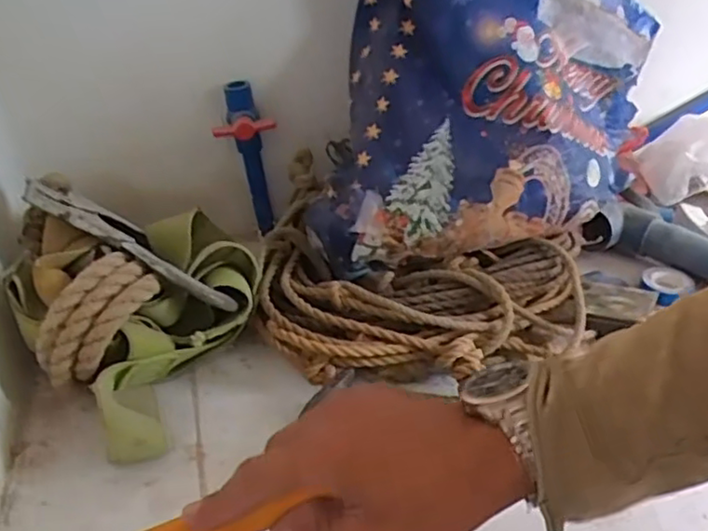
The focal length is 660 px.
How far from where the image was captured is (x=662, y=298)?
658 millimetres

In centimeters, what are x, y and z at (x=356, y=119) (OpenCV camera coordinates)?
(0.2, -14.0, 63.9)

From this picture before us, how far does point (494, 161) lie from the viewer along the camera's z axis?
613 mm

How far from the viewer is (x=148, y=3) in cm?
65.1

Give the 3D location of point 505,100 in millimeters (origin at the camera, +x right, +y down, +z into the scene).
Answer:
(139, -152, 606)

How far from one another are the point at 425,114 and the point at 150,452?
0.37 metres

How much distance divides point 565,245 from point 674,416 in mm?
401

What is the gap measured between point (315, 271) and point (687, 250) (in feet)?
1.32

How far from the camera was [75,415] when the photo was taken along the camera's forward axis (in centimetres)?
56.8

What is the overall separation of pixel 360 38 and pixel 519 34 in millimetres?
155

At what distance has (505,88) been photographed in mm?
602

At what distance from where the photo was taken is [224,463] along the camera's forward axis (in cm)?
52.1

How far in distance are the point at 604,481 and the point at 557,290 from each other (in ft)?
1.15

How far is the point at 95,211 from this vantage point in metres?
0.60

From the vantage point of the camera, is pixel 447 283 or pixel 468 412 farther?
pixel 447 283

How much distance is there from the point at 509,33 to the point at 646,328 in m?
0.36

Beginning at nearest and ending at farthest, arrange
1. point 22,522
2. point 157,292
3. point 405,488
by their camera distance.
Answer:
point 405,488 → point 22,522 → point 157,292

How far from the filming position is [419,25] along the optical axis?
60.9 centimetres

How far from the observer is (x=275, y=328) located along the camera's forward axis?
57.4 centimetres

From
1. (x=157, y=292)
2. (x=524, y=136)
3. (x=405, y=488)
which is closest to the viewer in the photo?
(x=405, y=488)

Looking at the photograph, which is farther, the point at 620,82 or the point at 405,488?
the point at 620,82

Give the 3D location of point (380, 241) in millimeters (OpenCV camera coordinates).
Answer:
(25, -22, 613)

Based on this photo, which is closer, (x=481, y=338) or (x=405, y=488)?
(x=405, y=488)
